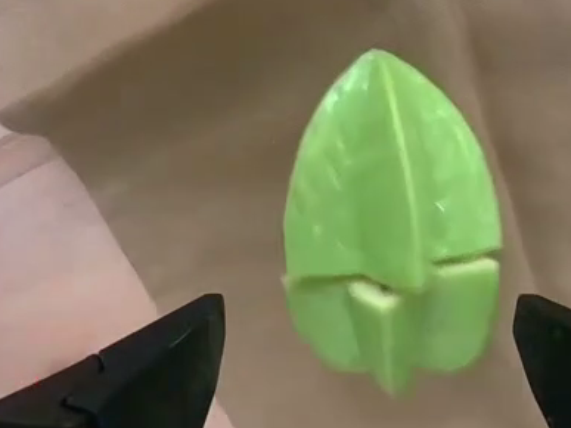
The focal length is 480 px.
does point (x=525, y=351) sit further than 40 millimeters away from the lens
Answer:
Yes
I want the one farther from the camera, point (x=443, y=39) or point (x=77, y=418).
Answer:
point (x=443, y=39)
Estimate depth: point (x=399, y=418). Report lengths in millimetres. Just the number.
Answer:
159
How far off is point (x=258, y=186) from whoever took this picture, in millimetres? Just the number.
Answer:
139
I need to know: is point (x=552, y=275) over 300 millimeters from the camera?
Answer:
No
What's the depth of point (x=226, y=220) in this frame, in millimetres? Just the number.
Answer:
144
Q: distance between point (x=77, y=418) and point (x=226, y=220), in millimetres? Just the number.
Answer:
90
